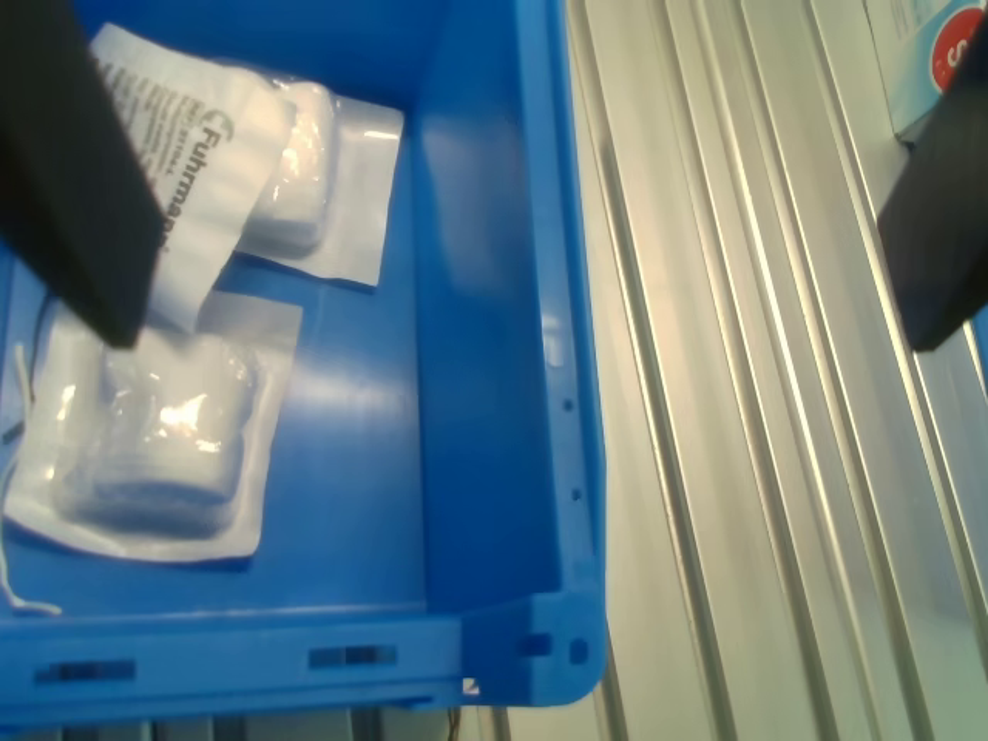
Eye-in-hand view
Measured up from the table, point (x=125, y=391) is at 3.2 cm.
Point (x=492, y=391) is 8.0 cm above the table.
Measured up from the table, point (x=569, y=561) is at 12.0 cm.
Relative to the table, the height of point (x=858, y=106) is 0.0 cm.
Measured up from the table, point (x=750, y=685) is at 0.0 cm.
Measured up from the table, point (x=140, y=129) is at 5.2 cm.
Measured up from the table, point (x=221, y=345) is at 3.5 cm.
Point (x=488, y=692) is 8.6 cm above the table.
